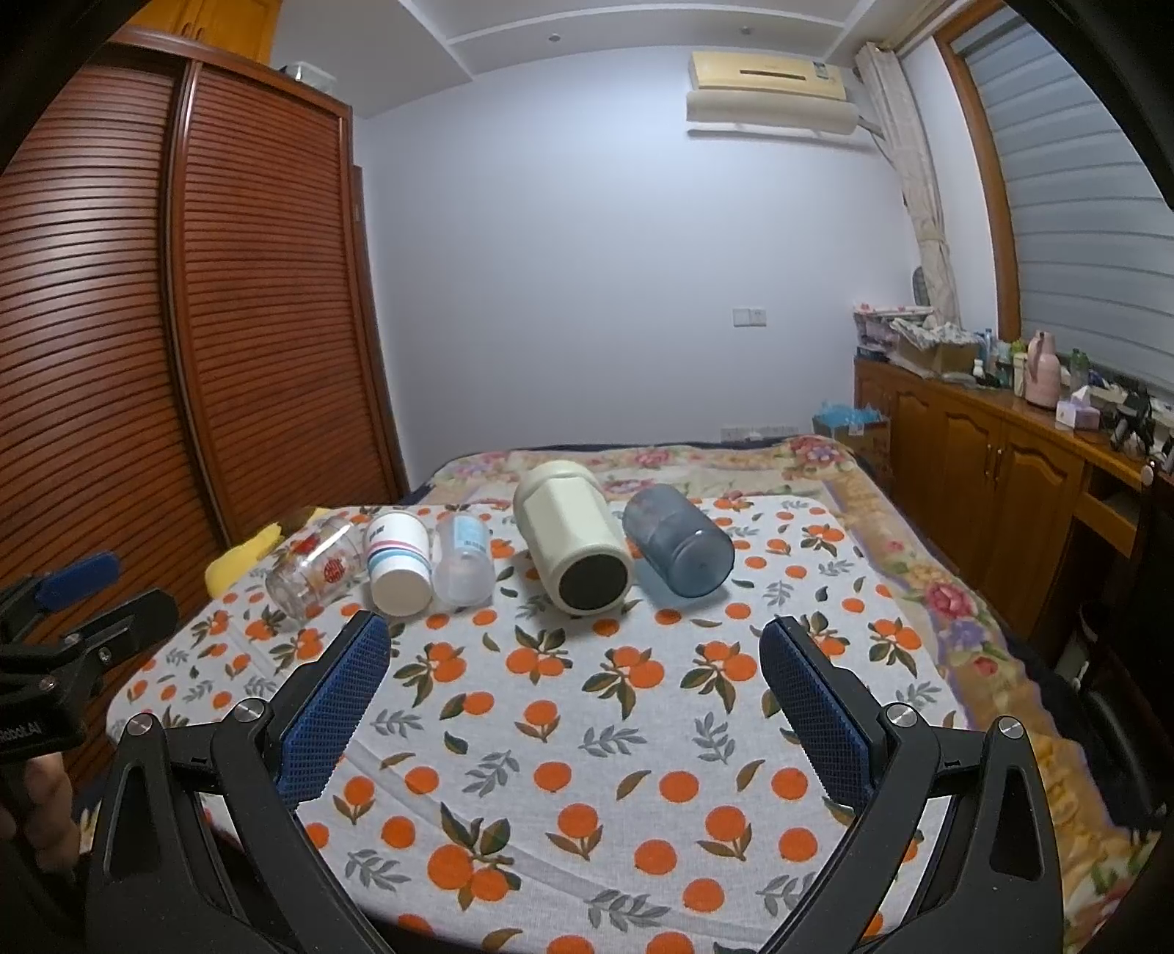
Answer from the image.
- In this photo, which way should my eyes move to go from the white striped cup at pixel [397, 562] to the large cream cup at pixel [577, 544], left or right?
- right
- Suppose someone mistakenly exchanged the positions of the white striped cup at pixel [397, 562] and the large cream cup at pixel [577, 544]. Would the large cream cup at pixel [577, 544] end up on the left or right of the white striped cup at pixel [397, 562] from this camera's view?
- left
